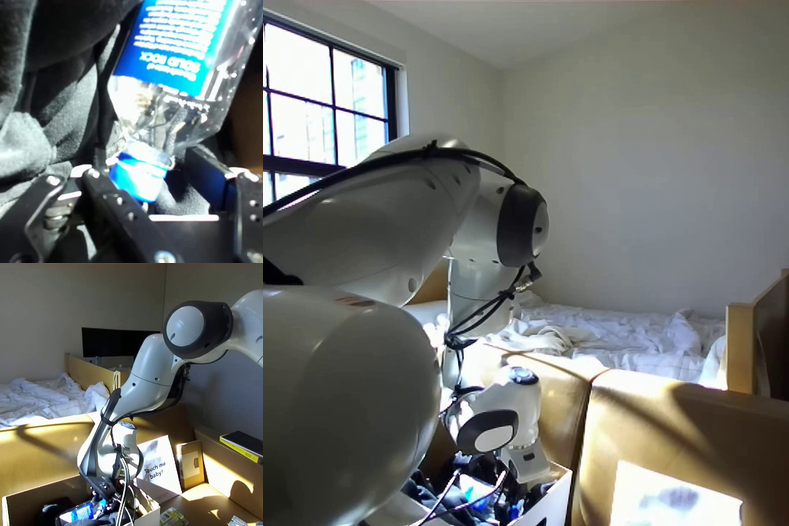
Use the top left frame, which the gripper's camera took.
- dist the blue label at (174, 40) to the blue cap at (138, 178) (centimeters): 6.7
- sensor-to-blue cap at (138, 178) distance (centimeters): 13.4
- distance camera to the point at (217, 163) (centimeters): 14.1
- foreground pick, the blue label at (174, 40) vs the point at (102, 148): blue label at (174, 40)
